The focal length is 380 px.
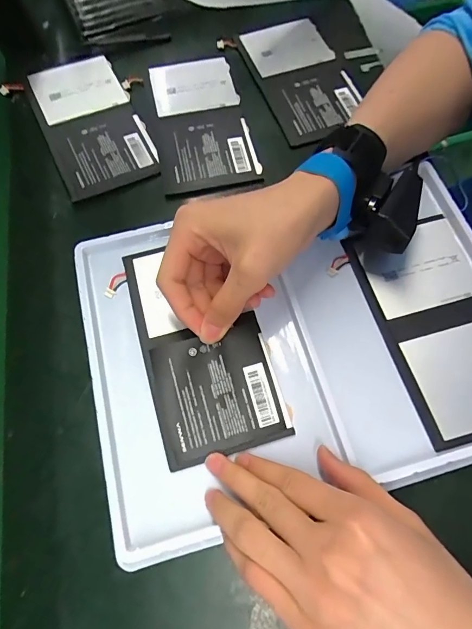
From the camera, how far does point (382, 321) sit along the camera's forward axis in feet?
0.975

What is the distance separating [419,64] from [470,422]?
346mm

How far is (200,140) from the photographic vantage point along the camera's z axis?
14.41 inches

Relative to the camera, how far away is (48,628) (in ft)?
0.754

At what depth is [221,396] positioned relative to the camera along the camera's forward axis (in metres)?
0.269

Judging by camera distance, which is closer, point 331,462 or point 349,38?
point 331,462

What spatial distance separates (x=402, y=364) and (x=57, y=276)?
279 millimetres

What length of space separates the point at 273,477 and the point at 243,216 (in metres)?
0.163

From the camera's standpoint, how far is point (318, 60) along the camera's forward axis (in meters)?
0.402

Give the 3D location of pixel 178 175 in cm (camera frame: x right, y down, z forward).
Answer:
(-5.3, -12.6, 35.0)

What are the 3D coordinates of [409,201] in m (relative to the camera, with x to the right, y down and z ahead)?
(0.128, -0.083, 0.283)

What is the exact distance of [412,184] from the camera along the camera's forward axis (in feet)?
0.962

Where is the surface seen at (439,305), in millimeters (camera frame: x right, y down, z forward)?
(158, -7, 298)

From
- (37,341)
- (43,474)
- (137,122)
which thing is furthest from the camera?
(137,122)

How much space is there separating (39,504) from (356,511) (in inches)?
8.06

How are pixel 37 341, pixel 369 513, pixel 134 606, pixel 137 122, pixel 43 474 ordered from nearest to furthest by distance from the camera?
pixel 369 513 → pixel 134 606 → pixel 43 474 → pixel 37 341 → pixel 137 122

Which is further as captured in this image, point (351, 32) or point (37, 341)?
point (351, 32)

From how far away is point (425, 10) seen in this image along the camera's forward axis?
24.41 inches

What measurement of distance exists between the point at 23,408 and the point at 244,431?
16.3 cm

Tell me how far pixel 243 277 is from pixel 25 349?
0.183 meters

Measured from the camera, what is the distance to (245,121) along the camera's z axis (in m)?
0.372

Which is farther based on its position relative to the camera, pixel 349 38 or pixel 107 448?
pixel 349 38

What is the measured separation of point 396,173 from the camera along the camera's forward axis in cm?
34.0
